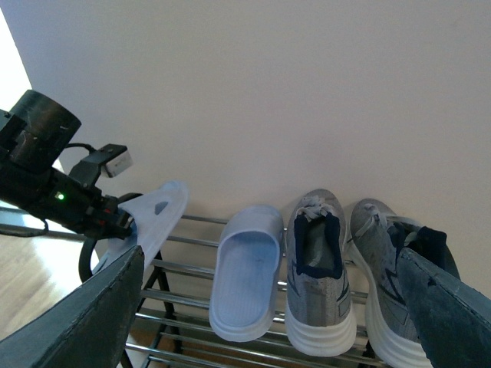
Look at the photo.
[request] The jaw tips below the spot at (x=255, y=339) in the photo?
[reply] no
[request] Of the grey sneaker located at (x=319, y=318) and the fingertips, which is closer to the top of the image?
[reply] the fingertips
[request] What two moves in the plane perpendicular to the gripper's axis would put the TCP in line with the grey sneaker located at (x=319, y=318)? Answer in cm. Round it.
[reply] 7 centimeters right, 21 centimeters down
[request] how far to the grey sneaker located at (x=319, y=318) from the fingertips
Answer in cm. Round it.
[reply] 26 centimeters
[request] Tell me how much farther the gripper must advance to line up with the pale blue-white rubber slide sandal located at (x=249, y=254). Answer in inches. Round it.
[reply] 11 inches
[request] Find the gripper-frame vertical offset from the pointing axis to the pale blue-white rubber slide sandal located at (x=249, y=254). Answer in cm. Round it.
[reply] 25 centimeters down
